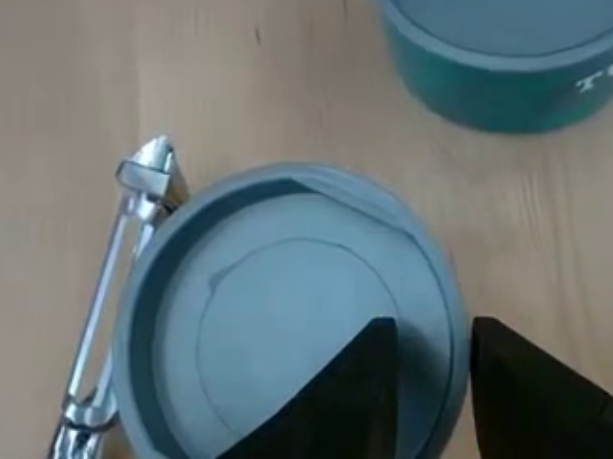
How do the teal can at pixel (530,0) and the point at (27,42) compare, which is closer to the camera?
teal can at pixel (530,0)
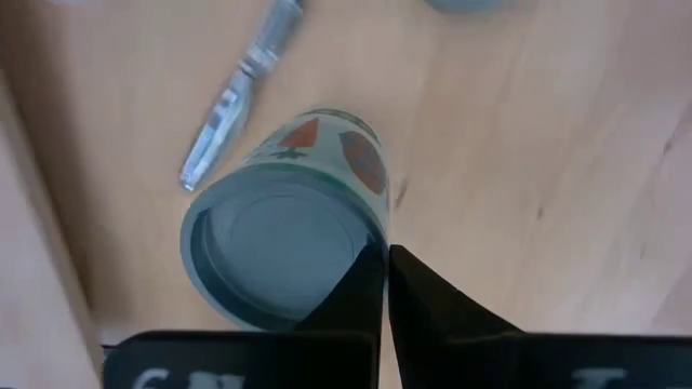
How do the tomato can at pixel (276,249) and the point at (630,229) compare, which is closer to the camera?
tomato can at pixel (276,249)
